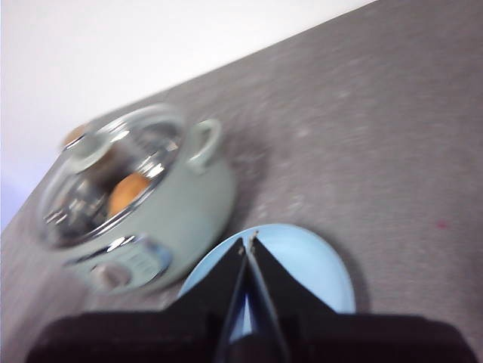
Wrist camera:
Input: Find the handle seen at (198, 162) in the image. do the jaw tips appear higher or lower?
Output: Lower
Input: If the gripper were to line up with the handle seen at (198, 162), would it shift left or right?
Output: Left
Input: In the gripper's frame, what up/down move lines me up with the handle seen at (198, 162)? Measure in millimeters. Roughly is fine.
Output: 47 millimetres down
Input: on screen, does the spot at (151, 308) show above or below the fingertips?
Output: Below
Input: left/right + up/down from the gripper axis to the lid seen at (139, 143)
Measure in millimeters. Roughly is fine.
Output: 156 millimetres left / 57 millimetres down
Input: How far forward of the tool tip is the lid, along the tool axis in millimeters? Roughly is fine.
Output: 367 millimetres
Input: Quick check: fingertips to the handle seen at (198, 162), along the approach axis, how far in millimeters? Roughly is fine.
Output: 250 millimetres
